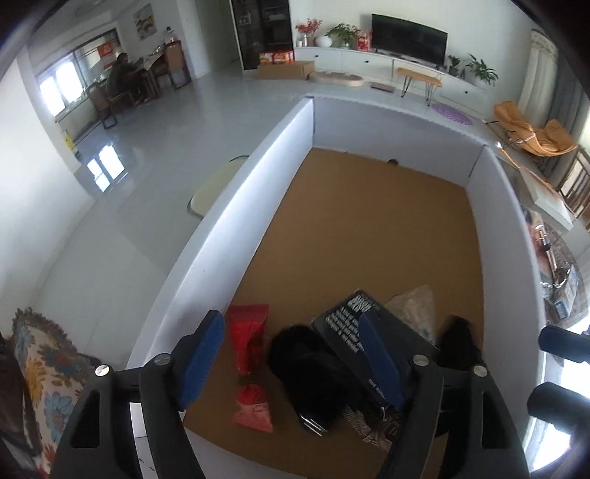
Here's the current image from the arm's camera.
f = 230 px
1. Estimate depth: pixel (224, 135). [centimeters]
140.6
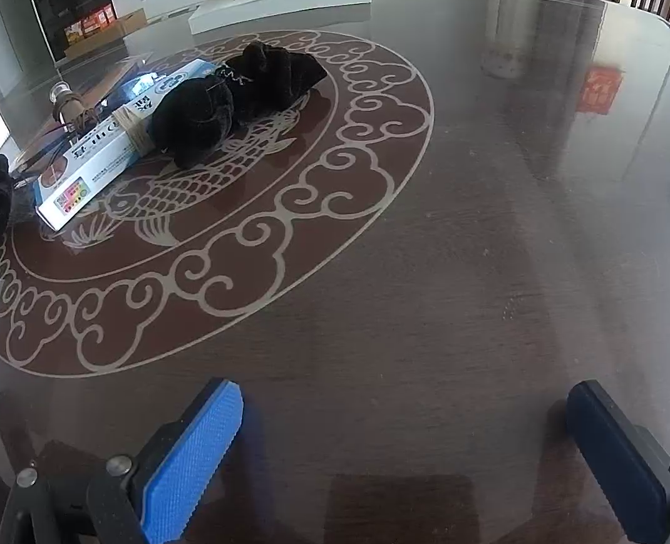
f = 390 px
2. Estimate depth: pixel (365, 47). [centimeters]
27.3
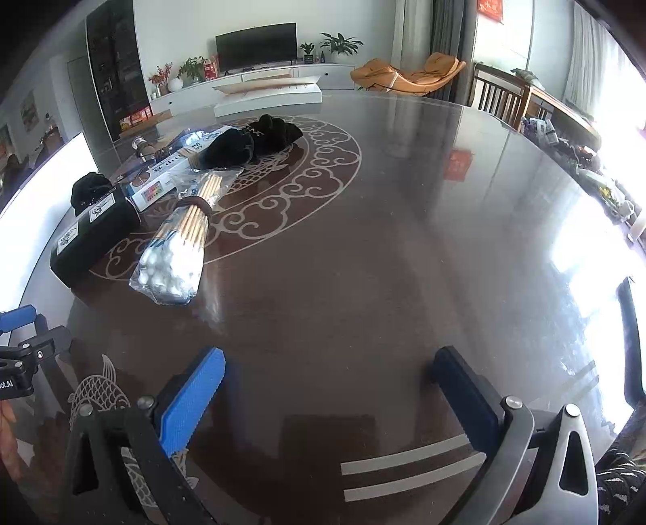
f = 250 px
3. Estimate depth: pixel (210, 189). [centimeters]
16.9
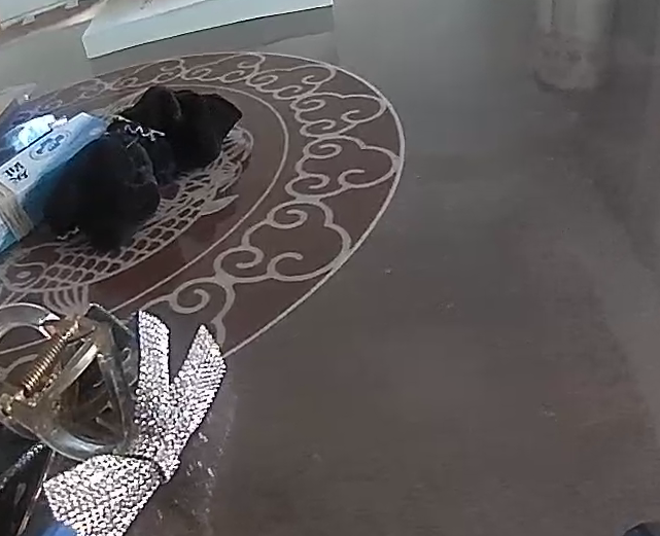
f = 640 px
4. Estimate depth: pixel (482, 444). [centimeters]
17.6
